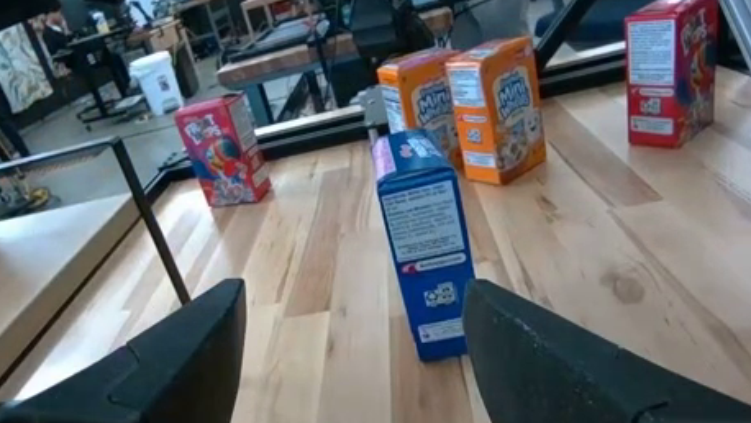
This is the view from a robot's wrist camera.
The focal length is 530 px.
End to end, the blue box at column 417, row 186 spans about 138 millimetres.
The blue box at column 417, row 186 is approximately 40 millimetres in width.
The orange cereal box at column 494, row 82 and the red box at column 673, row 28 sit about 146 millimetres from each other.
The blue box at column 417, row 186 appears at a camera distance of 275 millimetres.
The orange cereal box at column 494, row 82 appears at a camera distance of 471 millimetres.
